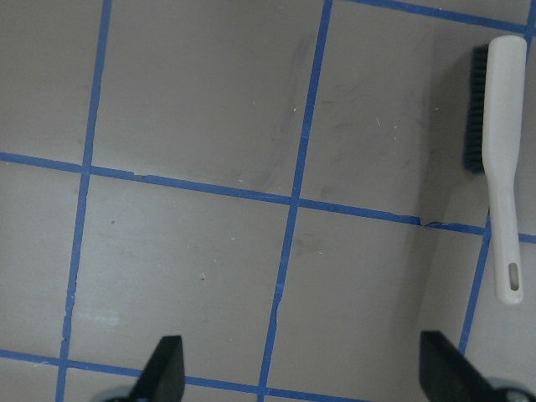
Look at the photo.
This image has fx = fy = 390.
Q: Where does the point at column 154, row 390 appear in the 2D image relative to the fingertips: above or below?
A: below
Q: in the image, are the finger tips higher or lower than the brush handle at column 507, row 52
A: lower
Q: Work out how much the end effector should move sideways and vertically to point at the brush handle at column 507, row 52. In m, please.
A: right 0.229 metres and up 0.186 metres
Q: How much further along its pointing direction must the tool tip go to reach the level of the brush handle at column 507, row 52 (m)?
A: 0.259 metres
